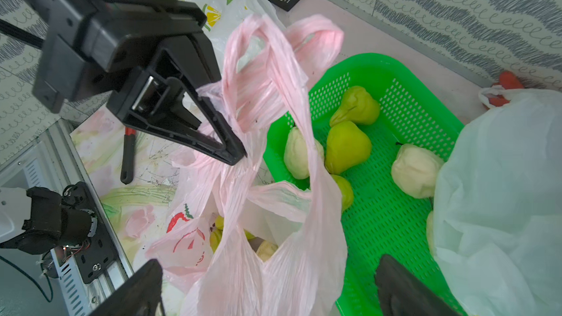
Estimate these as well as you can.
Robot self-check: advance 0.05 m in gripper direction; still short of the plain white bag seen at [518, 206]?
Yes

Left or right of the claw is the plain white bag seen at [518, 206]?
right

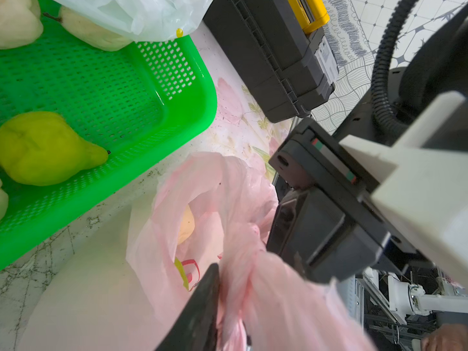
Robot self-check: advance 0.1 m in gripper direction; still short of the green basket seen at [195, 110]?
Yes

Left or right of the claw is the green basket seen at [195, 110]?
left

